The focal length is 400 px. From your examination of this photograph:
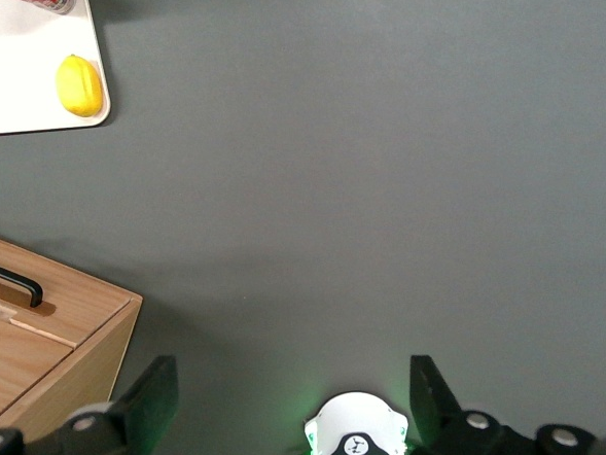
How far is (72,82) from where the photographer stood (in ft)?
1.838

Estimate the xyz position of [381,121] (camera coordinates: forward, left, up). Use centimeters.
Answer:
(59.2, -11.8, 15.9)

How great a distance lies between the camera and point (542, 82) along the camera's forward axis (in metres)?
0.568

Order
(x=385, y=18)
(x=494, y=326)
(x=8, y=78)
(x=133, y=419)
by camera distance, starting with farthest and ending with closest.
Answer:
(x=494, y=326), (x=8, y=78), (x=385, y=18), (x=133, y=419)

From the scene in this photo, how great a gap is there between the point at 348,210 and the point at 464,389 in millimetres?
409

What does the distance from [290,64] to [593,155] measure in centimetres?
48.5

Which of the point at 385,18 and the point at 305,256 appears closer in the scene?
the point at 385,18

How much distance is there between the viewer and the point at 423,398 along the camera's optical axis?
11.7 cm

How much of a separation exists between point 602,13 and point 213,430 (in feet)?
3.081

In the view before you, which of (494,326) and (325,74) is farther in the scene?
(494,326)

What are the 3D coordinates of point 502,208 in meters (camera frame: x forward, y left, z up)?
(0.624, -0.320, 0.031)

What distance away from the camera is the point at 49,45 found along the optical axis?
22.60 inches

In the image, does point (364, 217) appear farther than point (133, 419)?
Yes

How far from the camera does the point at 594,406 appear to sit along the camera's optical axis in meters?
0.725

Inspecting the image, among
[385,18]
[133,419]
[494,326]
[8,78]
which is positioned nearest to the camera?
[133,419]

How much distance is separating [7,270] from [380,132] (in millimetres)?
580

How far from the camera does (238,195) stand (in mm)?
632

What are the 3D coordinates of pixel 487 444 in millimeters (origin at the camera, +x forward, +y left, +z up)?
(86, -41, -48)

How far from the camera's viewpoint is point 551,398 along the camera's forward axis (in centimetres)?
72.3

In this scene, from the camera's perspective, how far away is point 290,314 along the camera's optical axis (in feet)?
2.260

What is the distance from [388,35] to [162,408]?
567 millimetres

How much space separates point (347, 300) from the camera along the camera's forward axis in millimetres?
678

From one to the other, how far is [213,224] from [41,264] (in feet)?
0.947
